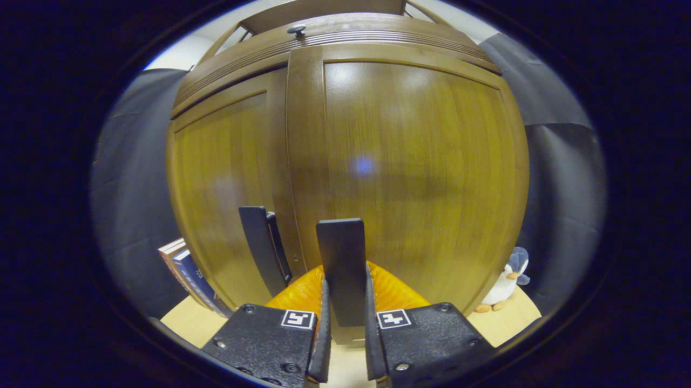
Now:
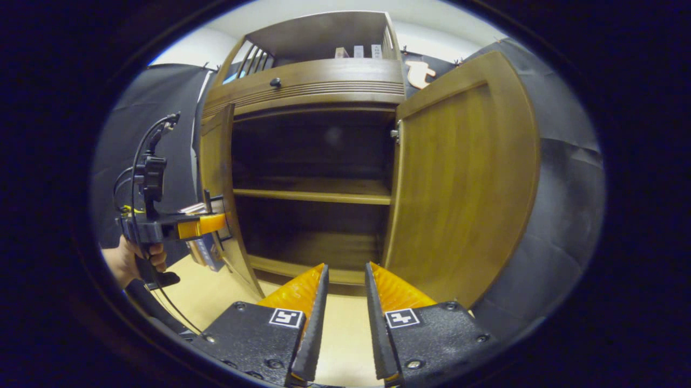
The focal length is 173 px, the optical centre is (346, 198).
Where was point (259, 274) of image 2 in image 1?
hidden
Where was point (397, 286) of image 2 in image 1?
on the gripper
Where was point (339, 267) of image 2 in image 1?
hidden
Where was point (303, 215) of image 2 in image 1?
hidden
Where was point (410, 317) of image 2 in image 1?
on the gripper
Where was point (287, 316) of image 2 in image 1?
on the gripper
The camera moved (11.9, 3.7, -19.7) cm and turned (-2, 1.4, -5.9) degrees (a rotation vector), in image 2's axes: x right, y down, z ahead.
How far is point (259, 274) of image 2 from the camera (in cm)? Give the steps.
Same point in image 1: hidden, so can't triangulate
Depth by eye ~ 58.4 cm
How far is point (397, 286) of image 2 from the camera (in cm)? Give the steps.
Same point in image 1: it moves with the camera, so can't triangulate
Depth by eye ~ 10.1 cm
